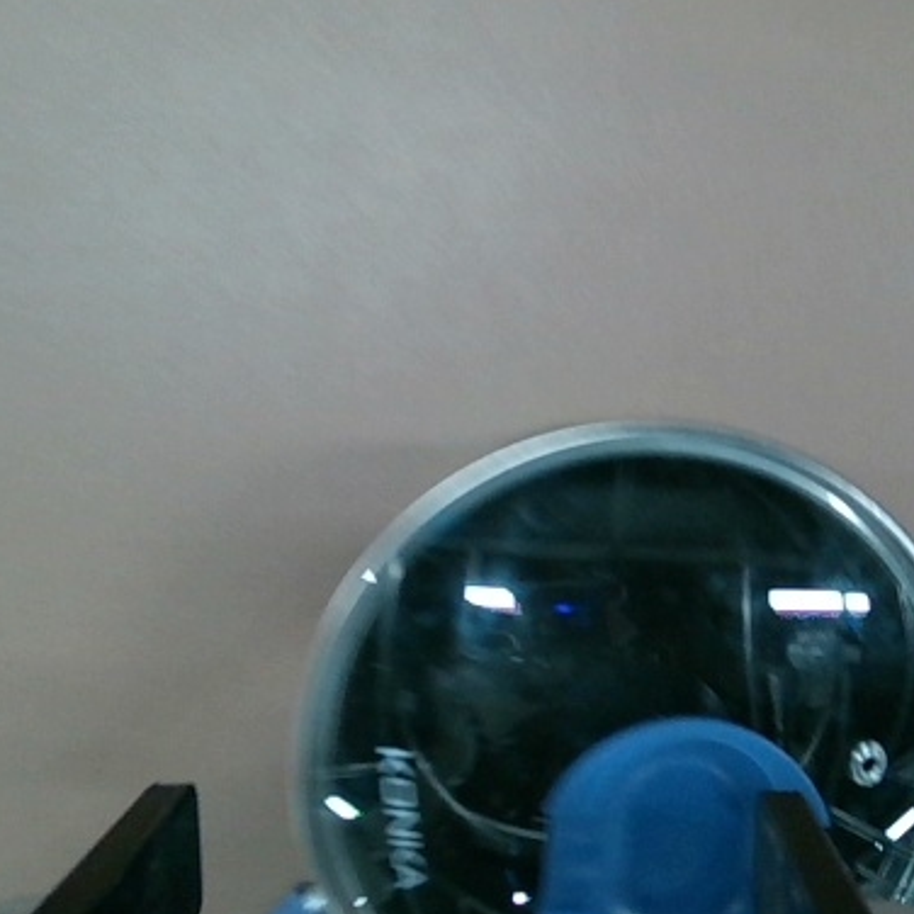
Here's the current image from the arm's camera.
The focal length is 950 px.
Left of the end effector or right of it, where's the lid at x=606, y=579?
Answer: right
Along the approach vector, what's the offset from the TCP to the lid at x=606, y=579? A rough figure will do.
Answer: 7 cm
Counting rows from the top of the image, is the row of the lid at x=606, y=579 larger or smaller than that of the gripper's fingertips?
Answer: smaller
